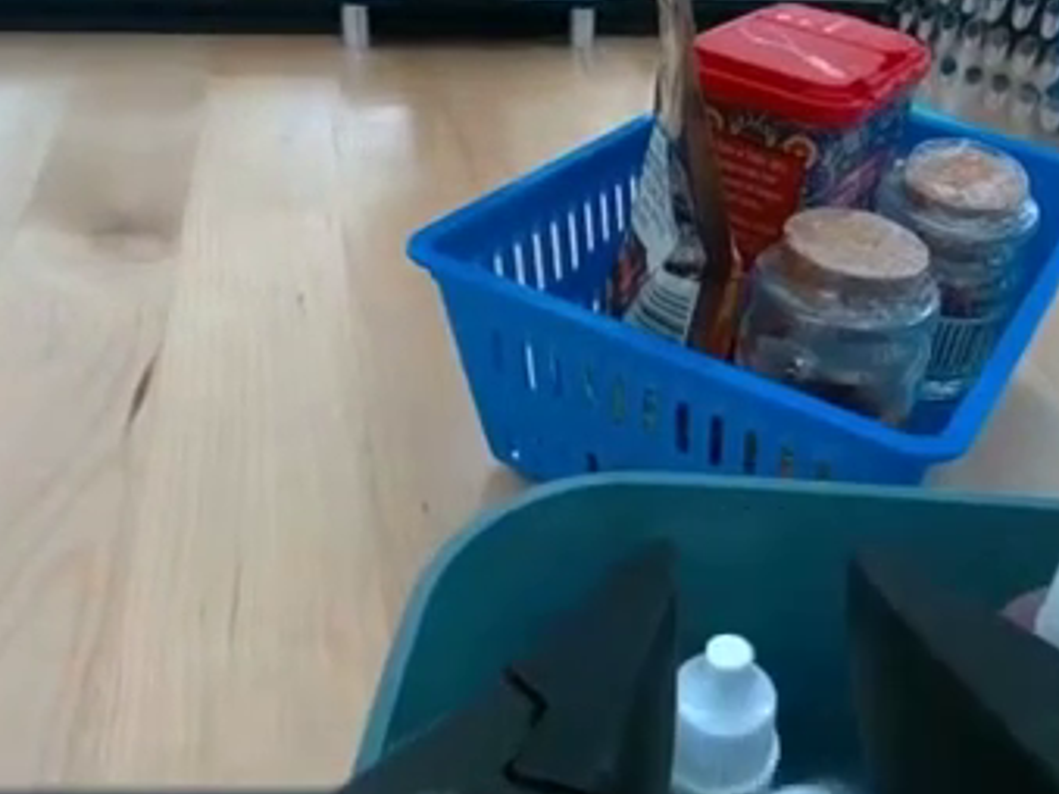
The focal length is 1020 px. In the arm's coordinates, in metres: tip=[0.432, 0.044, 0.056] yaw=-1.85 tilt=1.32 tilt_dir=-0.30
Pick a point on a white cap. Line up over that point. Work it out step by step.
White cap: pixel (726, 698)
Going straight down, the gripper lands at: (743, 772)
Gap right in the picture ≈ -0.003 m
Gap up in the picture ≈ 0.006 m
Picture right, in the arm's axes = (cos(yaw), sin(yaw)) = (cos(-1.85), sin(-1.85)) = (-0.276, -0.961)
Picture up, in the arm's axes = (-sin(yaw), cos(yaw)) = (0.961, -0.276)
Move = gap right * picture right + gap up * picture up = -0.003 * (-0.276, -0.961) + 0.006 * (0.961, -0.276) = (0.007, 0.001) m
New position = tip + move = (0.432, 0.044) + (0.007, 0.001) = (0.439, 0.045) m
Length of the move = sqrt(0.007^2 + 0.001^2) = 0.007 m
Lined up before moving (within 0.02 m)? 0.007 < 0.02, so yes
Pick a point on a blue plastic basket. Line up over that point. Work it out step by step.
Blue plastic basket: pixel (601, 395)
Going straight down, the gripper lands at: (743, 772)
Gap right in the picture ≈ -0.024 m
Gap up in the picture ≈ 0.083 m
Picture right, in the arm's axes = (cos(yaw), sin(yaw)) = (cos(-1.85), sin(-1.85)) = (-0.276, -0.961)
Picture up, in the arm's axes = (-sin(yaw), cos(yaw)) = (0.961, -0.276)
Move = gap right * picture right + gap up * picture up = -0.024 * (-0.276, -0.961) + 0.083 * (0.961, -0.276) = (0.086, 0.000) m
New position = tip + move = (0.432, 0.044) + (0.086, 0.000) = (0.518, 0.044) m
Length of the move = sqrt(0.086^2 + 0.000^2) = 0.086 m
Lined up before moving (within 0.02 m)? 0.086 >= 0.02, so no
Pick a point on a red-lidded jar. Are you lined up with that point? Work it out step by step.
Red-lidded jar: pixel (810, 73)
Going straight down, the gripper lands at: (743, 772)
Gap right in the picture ≈ 0.017 m
Gap up in the picture ≈ 0.146 m
Picture right, in the arm's axes = (cos(yaw), sin(yaw)) = (cos(-1.85), sin(-1.85)) = (-0.276, -0.961)
Picture up, in the arm's axes = (-sin(yaw), cos(yaw)) = (0.961, -0.276)
Move = gap right * picture right + gap up * picture up = 0.017 * (-0.276, -0.961) + 0.146 * (0.961, -0.276) = (0.136, -0.057) m
New position = tip + move = (0.432, 0.044) + (0.136, -0.057) = (0.568, -0.013) m
Length of the move = sqrt(0.136^2 + (-0.057)^2) = 0.147 m
Lined up (within 0.02 m)? 0.147 >= 0.02, so no
